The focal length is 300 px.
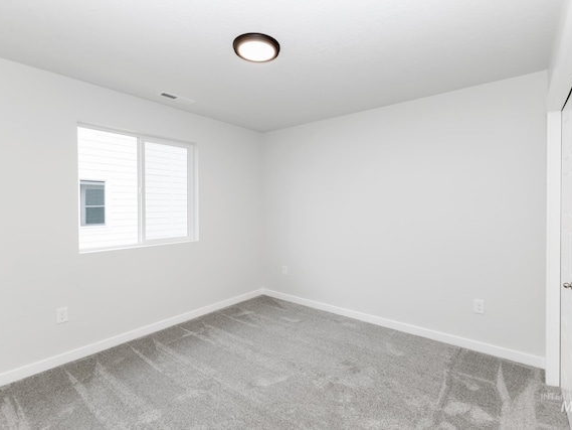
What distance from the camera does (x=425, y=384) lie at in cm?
224

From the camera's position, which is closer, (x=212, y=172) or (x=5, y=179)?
(x=5, y=179)

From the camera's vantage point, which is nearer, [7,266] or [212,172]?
[7,266]

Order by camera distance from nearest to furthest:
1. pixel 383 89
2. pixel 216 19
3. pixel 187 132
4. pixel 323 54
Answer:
1. pixel 216 19
2. pixel 323 54
3. pixel 383 89
4. pixel 187 132

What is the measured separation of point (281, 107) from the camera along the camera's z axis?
3322 millimetres

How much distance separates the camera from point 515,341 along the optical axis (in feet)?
8.35

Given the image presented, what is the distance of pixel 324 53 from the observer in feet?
7.09

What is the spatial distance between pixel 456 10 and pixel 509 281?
2156mm

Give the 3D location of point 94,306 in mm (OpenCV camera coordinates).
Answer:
(-1738, 834, 2819)

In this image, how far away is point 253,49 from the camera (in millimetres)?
2035

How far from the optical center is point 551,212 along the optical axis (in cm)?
216

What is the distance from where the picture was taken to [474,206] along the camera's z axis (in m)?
2.72

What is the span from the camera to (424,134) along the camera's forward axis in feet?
9.84

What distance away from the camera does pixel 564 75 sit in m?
1.66

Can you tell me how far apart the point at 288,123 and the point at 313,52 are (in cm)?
183

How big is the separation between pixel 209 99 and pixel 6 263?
2.16 m

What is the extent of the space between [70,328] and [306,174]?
2.91m

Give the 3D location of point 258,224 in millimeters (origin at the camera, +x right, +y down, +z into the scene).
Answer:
(-392, 132, 4457)

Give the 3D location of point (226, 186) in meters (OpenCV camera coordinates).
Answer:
(-0.77, -0.37, 3.98)

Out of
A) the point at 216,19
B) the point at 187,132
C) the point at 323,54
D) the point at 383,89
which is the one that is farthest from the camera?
the point at 187,132

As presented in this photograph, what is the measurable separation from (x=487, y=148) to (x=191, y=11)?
8.36 ft

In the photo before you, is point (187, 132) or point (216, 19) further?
point (187, 132)

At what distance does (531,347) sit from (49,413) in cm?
359
